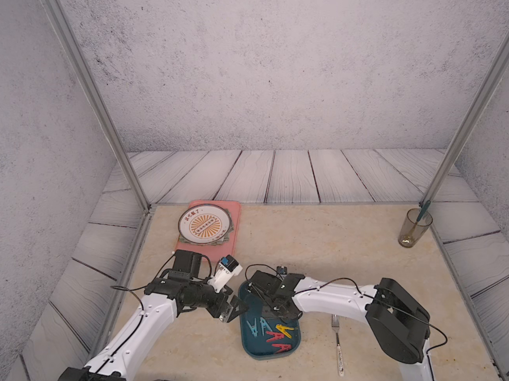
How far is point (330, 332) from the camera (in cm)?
89.2
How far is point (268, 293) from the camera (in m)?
0.711
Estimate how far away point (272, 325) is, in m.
0.890
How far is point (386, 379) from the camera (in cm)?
81.0
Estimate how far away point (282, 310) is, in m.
0.650
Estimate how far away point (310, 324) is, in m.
0.909
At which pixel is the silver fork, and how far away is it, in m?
(336, 325), 0.905 m
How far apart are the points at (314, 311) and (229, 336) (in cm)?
37.3
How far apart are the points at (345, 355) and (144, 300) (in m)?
0.579
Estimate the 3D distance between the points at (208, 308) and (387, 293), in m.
0.415
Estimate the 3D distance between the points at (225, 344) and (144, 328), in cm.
41.6
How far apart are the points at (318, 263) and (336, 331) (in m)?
0.250
